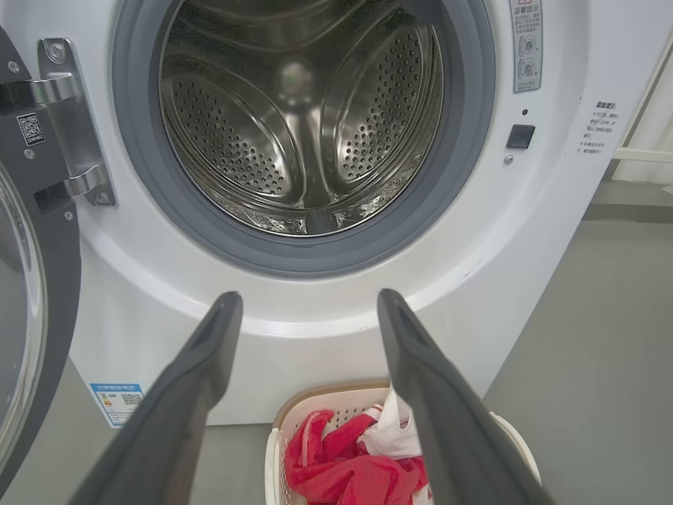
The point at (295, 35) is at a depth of 0.580 m.
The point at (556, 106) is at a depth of 0.337 m.
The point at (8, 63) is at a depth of 0.214 m.
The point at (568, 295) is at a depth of 0.971 m.
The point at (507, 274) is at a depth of 0.425 m.
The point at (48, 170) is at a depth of 0.253 m.
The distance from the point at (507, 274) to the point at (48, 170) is 0.480 m.
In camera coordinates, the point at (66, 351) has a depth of 0.290 m.
